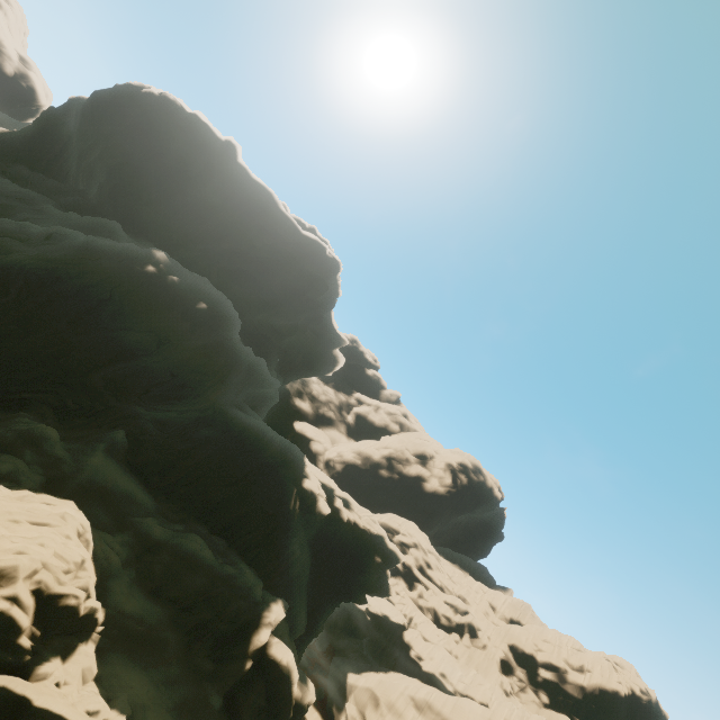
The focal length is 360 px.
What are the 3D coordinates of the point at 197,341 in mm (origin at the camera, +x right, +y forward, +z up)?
(-13427, 29734, 1533)

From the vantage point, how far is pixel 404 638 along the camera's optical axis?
46812 mm

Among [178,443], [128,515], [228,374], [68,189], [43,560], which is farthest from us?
[68,189]

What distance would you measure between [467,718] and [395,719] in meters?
7.07

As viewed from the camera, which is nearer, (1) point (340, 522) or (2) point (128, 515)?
(2) point (128, 515)

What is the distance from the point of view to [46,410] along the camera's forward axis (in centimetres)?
2481

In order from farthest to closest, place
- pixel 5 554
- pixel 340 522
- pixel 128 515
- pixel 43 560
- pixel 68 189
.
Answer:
pixel 68 189 > pixel 340 522 > pixel 128 515 > pixel 43 560 > pixel 5 554

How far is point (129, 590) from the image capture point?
17.8 metres

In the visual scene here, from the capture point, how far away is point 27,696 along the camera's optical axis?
11008 mm

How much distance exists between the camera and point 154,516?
23.8 metres

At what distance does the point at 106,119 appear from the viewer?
41.7 meters

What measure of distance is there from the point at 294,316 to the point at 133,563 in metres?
39.2

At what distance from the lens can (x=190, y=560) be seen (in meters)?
22.4

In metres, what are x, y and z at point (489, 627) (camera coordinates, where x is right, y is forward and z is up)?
(19.02, 52.69, -39.10)

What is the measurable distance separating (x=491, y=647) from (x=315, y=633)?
29.4 m

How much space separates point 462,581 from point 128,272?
71338mm

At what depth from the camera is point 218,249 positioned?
43.7 metres

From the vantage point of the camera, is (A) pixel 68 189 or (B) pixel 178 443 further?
(A) pixel 68 189

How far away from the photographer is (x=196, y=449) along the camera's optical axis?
2853 centimetres

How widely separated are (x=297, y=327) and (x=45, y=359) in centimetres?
3504

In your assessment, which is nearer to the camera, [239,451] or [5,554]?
[5,554]

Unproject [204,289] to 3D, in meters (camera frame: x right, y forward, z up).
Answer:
(-13.00, 30.03, 5.87)

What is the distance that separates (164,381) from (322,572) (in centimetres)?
2402
